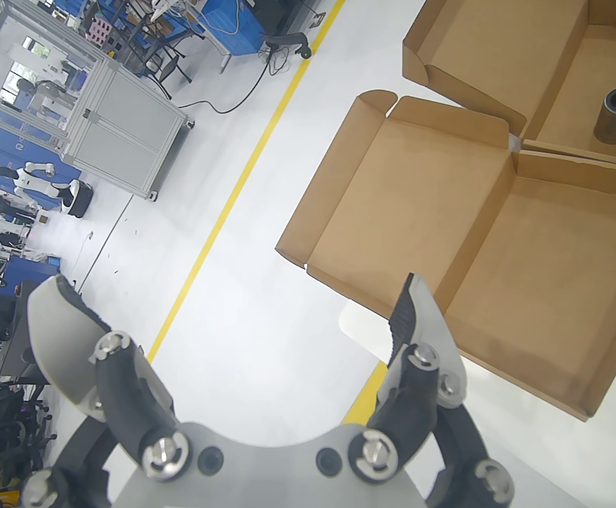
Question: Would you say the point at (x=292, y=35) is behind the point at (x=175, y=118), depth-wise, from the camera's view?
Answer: no

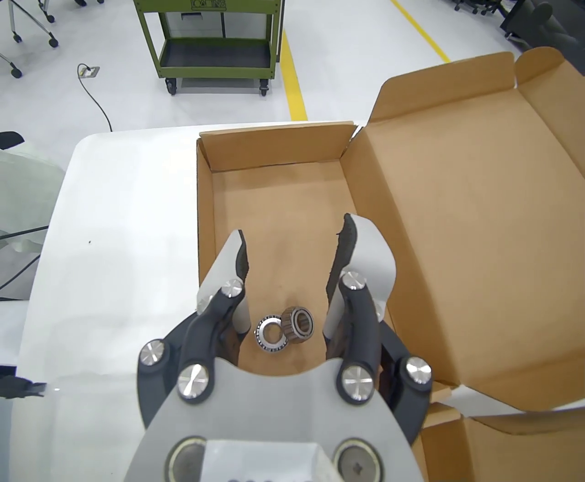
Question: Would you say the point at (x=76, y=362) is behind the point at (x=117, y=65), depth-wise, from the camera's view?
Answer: no

